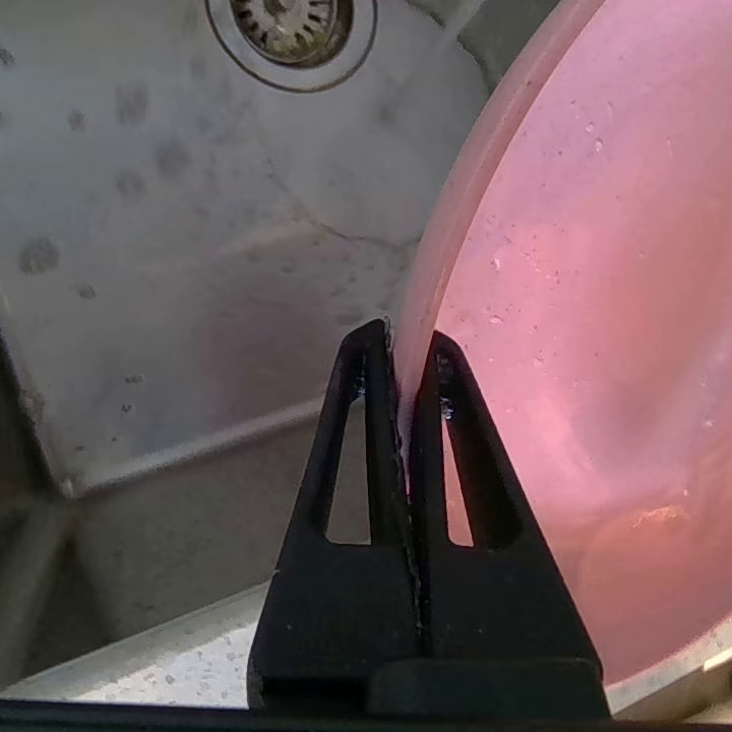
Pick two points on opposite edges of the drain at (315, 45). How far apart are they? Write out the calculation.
Real size ≈ 11.0 cm
Endpoints: (222, 45), (370, 45)
Size in pixels = 370 − 222 = 148 px
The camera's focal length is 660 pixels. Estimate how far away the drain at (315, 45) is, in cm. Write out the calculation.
Depth = focal length × real size ÷ size in pixels = 660 × 11.0 ÷ 148 = 49.1 cm
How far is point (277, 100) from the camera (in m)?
0.464
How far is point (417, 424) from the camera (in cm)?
10.7
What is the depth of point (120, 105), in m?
0.430
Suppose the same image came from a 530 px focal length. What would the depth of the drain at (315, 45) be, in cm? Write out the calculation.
Depth = focal length × real size ÷ size in pixels = 530 × 11.0 ÷ 148 = 39.4 cm
